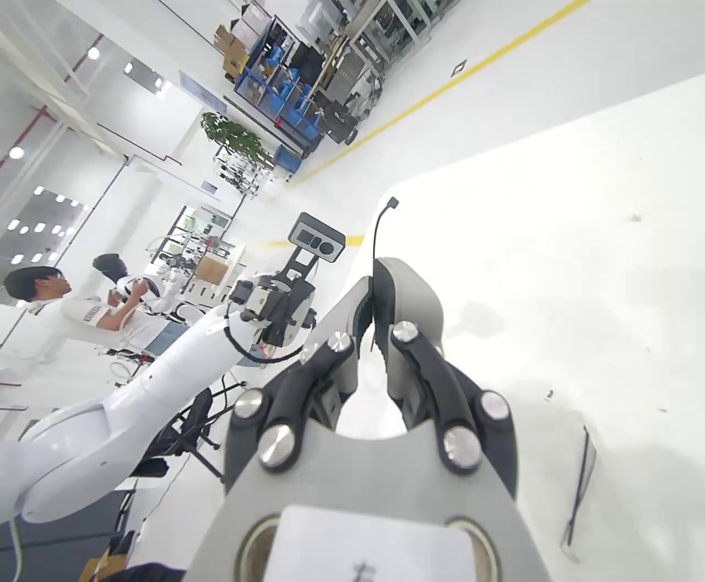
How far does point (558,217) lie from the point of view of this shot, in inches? Looking through the camera, point (558,217) is about 12.8 inches away.
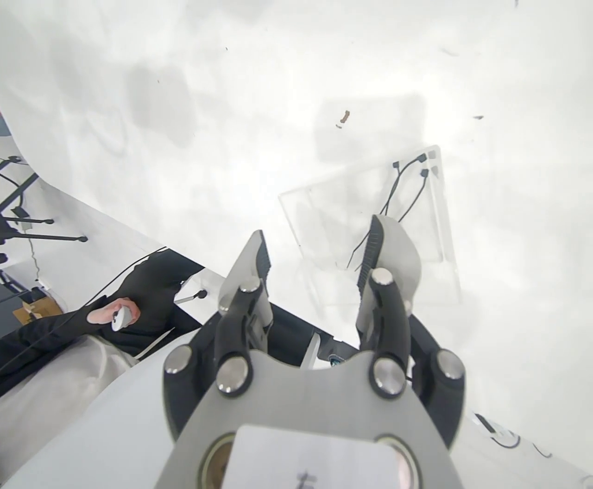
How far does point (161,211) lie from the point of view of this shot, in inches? Looking through the camera, point (161,211) is about 10.0 inches away.
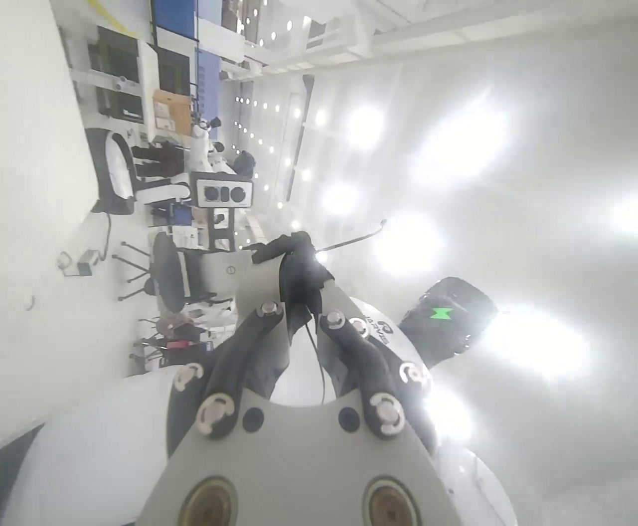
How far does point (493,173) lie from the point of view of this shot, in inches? Looking through the camera, point (493,173) is about 128.7 inches away.
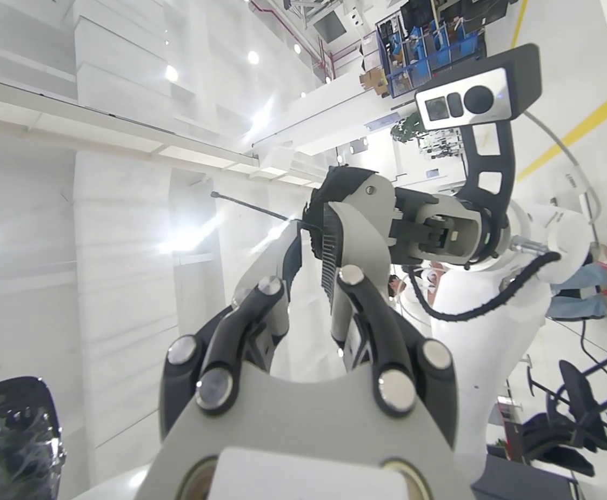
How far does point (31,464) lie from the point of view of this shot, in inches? Looking through the camera, point (31,464) is about 14.9 inches away.
